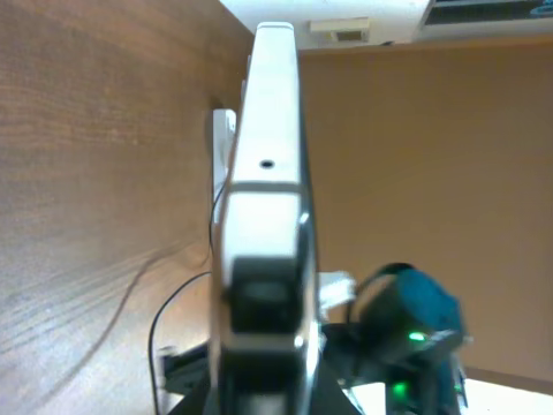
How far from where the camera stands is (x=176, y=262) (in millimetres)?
551

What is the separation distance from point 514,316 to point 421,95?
59.7 centimetres

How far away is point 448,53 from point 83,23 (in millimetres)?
861

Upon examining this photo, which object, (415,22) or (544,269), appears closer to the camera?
(415,22)

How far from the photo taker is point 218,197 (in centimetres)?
67.5

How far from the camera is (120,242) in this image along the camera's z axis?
419 mm

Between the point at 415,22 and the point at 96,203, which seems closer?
the point at 96,203

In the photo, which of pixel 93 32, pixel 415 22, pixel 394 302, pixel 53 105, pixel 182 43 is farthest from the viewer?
pixel 415 22

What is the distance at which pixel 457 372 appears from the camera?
13.60 inches

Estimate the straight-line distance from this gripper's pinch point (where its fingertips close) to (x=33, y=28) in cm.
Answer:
33.5

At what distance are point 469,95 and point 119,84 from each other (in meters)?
0.83

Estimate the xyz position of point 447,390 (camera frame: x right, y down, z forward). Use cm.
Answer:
(14.9, 15.9, 32.3)

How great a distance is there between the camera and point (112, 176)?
401mm

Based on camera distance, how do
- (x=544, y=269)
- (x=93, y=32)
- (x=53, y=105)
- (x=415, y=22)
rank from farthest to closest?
1. (x=544, y=269)
2. (x=415, y=22)
3. (x=93, y=32)
4. (x=53, y=105)

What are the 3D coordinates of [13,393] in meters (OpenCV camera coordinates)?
(-0.210, 0.148, 0.295)

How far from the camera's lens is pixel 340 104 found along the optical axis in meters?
1.00

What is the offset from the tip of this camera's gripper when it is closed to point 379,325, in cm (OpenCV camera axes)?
(8.2, 5.9, 20.0)

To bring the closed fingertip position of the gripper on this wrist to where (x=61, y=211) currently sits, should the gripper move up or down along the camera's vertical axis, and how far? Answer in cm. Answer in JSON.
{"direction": "up", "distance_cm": 3.0}

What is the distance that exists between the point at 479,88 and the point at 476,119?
7.6 centimetres

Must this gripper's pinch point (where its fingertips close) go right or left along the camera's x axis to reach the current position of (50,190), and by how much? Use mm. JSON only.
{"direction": "left", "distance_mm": 195}

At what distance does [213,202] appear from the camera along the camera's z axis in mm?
677

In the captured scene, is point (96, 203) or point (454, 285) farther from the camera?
point (454, 285)

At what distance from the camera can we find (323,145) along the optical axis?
40.13 inches

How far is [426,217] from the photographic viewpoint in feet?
3.12

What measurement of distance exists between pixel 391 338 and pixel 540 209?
2.617ft

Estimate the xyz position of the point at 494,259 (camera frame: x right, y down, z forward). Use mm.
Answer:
(536, 129, 913)

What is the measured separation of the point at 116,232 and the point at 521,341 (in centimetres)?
98.6
